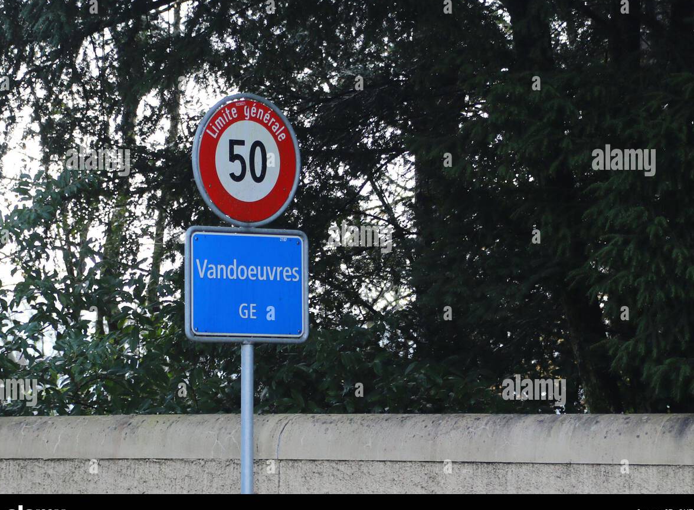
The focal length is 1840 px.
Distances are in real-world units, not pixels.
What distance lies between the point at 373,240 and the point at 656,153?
671 centimetres

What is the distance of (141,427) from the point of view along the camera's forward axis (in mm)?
9136

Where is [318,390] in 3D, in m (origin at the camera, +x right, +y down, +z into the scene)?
(-0.20, 0.98, 13.33)

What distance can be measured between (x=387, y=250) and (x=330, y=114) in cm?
145

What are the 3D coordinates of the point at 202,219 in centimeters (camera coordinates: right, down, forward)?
(-126, -31, 1615)

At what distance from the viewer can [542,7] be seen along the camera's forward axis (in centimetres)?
1287

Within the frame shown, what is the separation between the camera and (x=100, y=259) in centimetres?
1648

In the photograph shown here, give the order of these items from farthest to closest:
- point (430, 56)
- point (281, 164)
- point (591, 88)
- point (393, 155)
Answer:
point (393, 155) → point (430, 56) → point (591, 88) → point (281, 164)

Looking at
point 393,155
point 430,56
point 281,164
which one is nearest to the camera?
point 281,164

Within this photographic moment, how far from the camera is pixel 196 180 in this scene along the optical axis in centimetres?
667

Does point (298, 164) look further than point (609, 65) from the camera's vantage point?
No

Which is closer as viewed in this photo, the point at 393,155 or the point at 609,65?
the point at 609,65

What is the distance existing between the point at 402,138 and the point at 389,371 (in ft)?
8.14

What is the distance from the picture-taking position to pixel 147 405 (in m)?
12.5

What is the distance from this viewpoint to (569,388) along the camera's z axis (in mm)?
14717

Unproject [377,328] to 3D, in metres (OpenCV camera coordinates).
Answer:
(0.23, 0.55, 13.68)

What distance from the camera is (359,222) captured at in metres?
18.3

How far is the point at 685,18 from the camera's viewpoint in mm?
11743

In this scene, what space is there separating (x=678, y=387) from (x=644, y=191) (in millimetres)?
1261

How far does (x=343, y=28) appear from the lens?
1632cm

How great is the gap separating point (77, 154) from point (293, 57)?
7.12ft

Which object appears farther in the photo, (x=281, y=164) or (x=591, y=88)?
(x=591, y=88)
